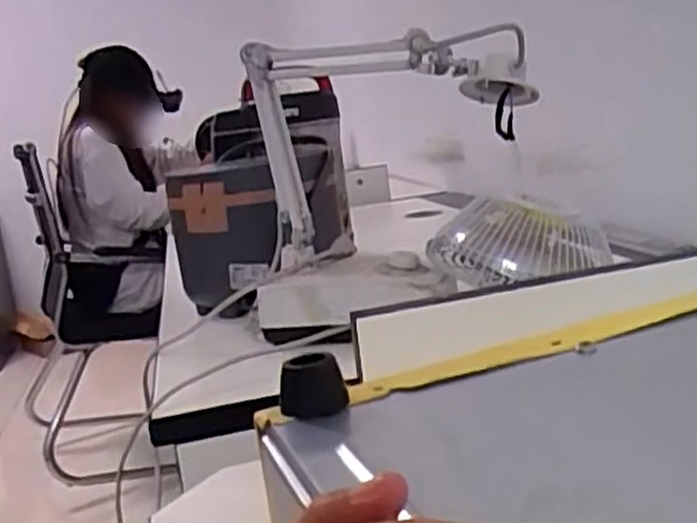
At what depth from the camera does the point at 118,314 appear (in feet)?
8.36

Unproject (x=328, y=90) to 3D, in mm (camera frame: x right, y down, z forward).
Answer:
(-32, -263, 1220)

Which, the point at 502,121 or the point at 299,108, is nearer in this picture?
the point at 502,121

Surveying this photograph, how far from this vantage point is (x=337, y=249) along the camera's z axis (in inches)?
36.86

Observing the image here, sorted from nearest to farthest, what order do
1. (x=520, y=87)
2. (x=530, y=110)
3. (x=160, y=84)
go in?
(x=520, y=87)
(x=530, y=110)
(x=160, y=84)

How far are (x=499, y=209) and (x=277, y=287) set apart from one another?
0.25 metres

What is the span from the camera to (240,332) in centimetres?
99.0

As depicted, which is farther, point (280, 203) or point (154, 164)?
point (154, 164)

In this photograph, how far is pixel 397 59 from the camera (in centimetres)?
82.5

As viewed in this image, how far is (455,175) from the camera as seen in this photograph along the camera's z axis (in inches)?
84.12

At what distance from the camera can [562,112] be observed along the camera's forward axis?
1.39m

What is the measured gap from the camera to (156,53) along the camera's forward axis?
8.194 feet

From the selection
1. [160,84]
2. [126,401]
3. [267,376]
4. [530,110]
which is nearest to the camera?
[267,376]

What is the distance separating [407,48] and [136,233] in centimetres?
183.8

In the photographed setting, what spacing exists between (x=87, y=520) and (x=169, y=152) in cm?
120.8

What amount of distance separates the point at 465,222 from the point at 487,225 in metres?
0.03

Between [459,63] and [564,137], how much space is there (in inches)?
28.18

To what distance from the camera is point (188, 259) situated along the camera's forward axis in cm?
102.9

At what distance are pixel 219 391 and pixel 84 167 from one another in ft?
6.05

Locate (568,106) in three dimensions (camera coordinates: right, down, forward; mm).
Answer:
(383, -270, 1364)

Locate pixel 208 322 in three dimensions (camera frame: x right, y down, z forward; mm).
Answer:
(-175, 76, 1010)

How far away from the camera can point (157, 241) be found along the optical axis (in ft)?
8.20

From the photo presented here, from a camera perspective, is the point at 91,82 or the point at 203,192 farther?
the point at 91,82
